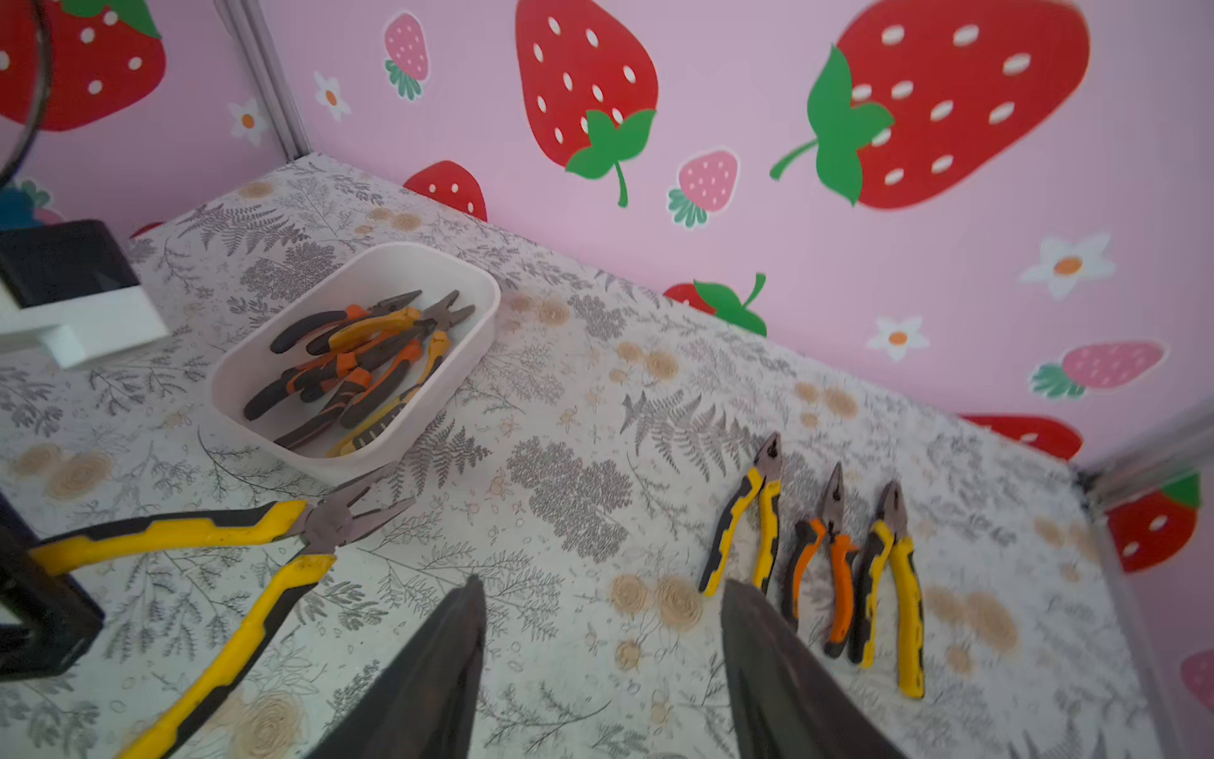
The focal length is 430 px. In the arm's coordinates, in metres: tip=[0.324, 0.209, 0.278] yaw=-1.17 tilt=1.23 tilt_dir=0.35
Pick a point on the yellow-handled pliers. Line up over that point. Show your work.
Yellow-handled pliers: pixel (326, 525)
Going straight down, the gripper lands at: (545, 742)
Error right in the picture ~ -0.116 m
Error up in the picture ~ 0.059 m
Picture right, in the arm's axes = (cos(yaw), sin(yaw)) = (cos(-1.17), sin(-1.17)) = (0.390, -0.921)
Picture up, in the arm's axes = (-sin(yaw), cos(yaw)) = (0.921, 0.390)
Move = error right * picture right + error up * picture up = -0.116 * (0.390, -0.921) + 0.059 * (0.921, 0.390) = (0.009, 0.130) m
New position = tip + move = (0.324, 0.209) + (0.009, 0.130) = (0.333, 0.339) m
Length of the move = sqrt(0.009**2 + 0.130**2) = 0.130 m
Lined up before the move (within 0.02 m)? 0.130 >= 0.02, so no
